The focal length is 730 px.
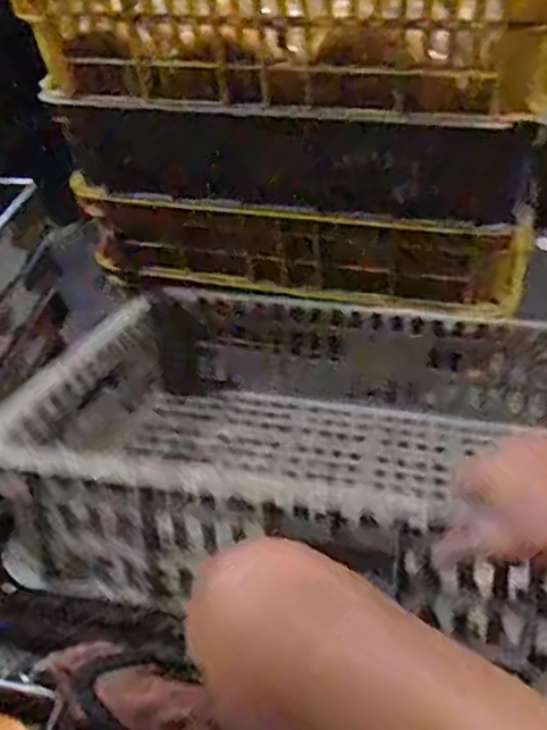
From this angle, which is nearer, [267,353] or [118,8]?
[118,8]

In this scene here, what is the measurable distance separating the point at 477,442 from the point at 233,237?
39.4cm

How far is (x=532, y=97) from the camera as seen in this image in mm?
714

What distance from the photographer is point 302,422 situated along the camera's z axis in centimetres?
87.6

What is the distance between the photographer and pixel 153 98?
0.831 metres

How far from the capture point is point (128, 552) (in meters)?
0.595

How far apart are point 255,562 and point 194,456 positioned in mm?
431

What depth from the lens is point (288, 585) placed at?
1.254 ft

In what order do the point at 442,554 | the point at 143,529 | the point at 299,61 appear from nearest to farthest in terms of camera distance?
the point at 442,554 → the point at 143,529 → the point at 299,61

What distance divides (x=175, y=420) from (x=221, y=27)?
437 millimetres

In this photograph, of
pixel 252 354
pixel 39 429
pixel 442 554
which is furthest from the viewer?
pixel 252 354

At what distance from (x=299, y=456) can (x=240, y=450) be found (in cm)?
6.7

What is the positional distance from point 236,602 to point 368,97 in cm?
56.8

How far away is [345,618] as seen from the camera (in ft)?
1.240

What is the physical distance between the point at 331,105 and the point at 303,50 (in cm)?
6.6

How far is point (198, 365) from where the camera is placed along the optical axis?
0.956 metres

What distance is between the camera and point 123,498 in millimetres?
573

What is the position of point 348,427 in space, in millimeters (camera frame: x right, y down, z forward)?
(88, 73, 863)

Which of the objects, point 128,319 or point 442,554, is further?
point 128,319

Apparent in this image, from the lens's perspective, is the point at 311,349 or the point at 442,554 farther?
the point at 311,349

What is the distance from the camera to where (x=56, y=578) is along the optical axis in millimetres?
621

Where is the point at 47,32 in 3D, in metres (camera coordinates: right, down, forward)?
(-0.260, -0.382, 0.818)

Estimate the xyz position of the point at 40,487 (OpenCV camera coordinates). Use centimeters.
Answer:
(-18.4, 9.7, 58.5)
